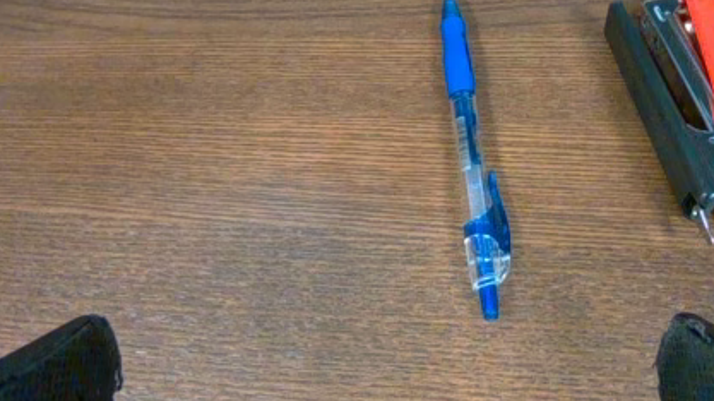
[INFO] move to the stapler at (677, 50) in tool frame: right by 10.7 cm; up by 1.2 cm; forward by 13.4 cm
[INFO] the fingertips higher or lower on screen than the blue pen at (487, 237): lower
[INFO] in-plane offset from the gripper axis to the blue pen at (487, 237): right by 3.2 cm; down by 4.1 cm
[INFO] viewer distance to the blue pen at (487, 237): 19.3 cm
